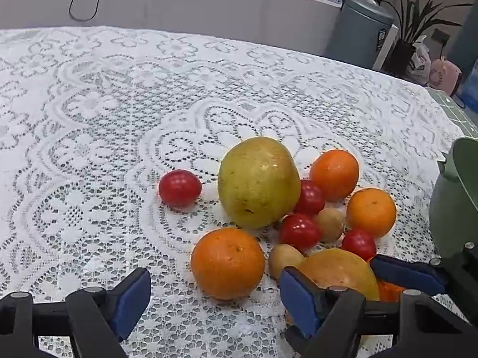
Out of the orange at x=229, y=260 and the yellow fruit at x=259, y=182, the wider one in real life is the yellow fruit.
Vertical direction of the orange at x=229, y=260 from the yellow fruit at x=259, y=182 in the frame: down
